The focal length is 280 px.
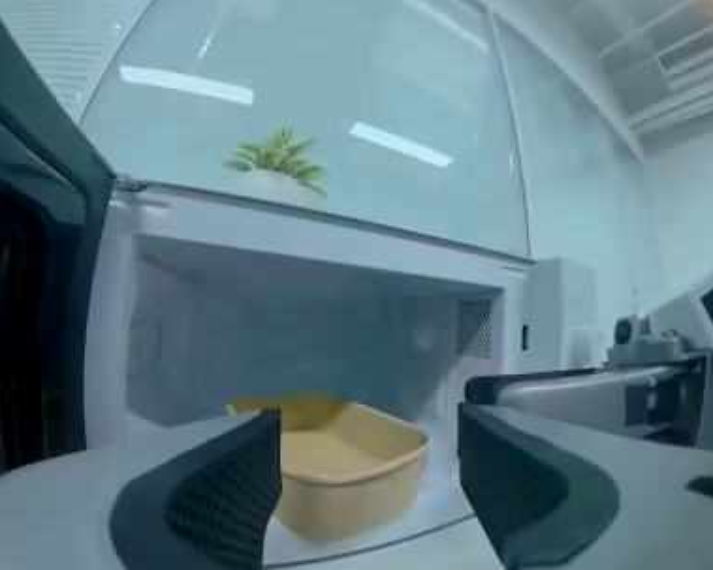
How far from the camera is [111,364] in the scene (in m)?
0.128

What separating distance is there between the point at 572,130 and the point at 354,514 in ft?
4.833

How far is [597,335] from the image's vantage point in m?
0.225

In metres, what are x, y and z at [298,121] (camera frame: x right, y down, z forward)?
(-0.110, -0.304, 0.477)

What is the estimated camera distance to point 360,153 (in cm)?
52.5

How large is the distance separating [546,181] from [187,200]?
1.017 meters

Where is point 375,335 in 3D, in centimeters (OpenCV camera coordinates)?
(3.0, 8.3, 45.7)

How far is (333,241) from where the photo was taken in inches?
6.85

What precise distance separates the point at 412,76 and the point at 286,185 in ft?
2.008

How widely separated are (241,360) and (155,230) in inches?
11.41

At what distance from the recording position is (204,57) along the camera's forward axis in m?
0.406

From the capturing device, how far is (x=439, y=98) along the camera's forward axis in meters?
0.623

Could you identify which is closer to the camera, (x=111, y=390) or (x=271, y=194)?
(x=111, y=390)

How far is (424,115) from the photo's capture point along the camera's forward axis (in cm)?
59.7

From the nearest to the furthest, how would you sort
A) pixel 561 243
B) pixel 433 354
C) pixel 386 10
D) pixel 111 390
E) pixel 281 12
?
1. pixel 111 390
2. pixel 433 354
3. pixel 281 12
4. pixel 386 10
5. pixel 561 243

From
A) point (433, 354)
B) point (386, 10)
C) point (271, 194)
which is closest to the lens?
point (271, 194)

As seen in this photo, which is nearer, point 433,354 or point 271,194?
point 271,194

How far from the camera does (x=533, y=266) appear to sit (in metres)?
0.240

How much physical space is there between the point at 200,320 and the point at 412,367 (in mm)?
287

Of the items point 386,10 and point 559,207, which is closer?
point 386,10

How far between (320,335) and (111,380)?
0.316 meters

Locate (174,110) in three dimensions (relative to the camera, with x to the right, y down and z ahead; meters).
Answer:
(-0.314, -0.294, 0.388)

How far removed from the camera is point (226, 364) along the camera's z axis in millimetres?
376
